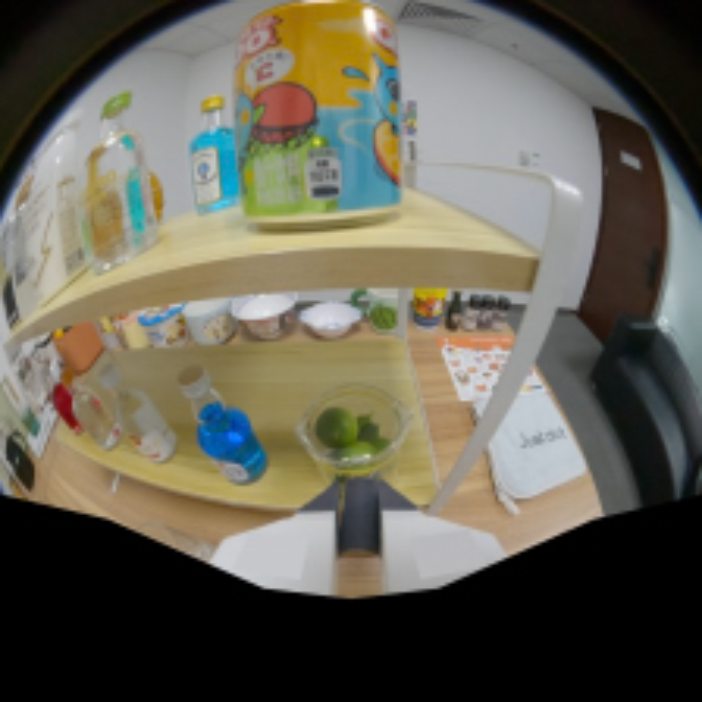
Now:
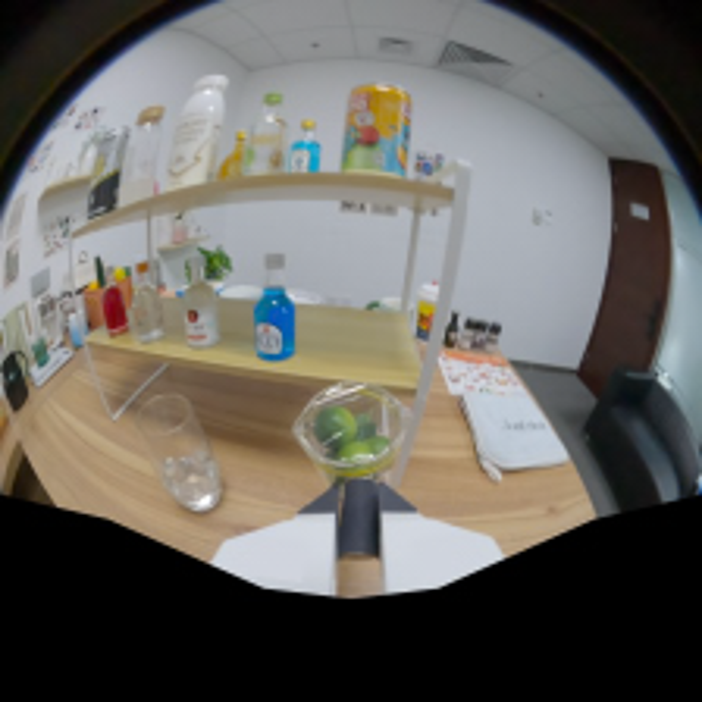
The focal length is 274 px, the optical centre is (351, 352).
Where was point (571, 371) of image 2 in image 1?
[571, 311]
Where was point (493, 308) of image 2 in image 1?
hidden
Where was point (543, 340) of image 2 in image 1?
hidden
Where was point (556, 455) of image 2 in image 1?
[575, 471]
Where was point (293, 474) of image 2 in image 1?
hidden
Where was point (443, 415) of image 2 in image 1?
[455, 434]
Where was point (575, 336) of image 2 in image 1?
[572, 277]
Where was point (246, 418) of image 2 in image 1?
hidden
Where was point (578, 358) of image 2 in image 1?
[577, 298]
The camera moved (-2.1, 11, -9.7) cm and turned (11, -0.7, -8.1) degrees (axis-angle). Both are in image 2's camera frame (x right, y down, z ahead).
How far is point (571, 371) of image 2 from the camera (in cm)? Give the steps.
Match in image 1: (571, 311)
Lens distortion: too large to triangulate
Depth by eye ≈ 217.9 cm
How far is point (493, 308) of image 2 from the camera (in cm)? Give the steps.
Match in image 1: hidden, so can't triangulate
Depth by eye ≈ 201.9 cm
